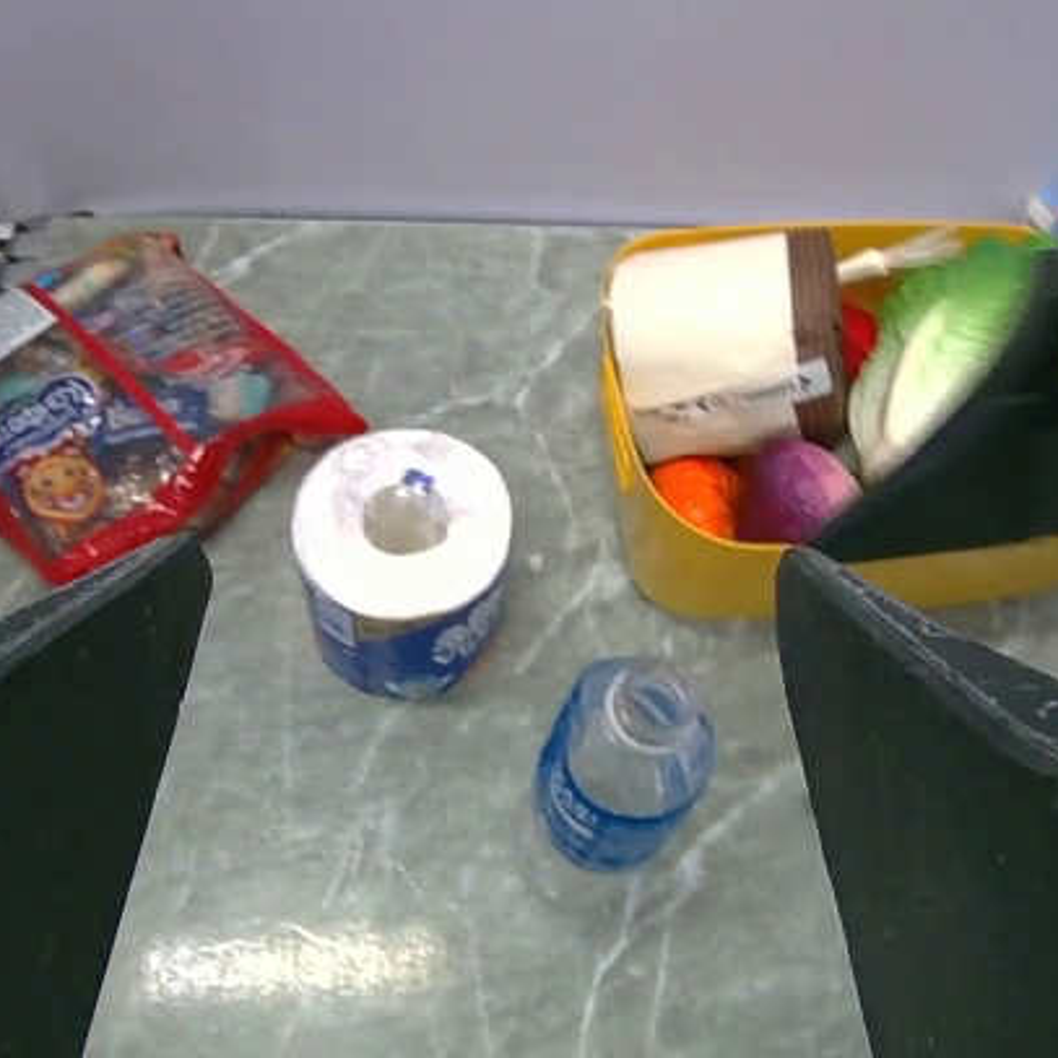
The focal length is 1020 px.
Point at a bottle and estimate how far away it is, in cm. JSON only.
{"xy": [625, 765], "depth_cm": 34.6}
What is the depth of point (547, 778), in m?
0.387
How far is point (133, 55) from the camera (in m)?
0.616
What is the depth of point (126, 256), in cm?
63.0
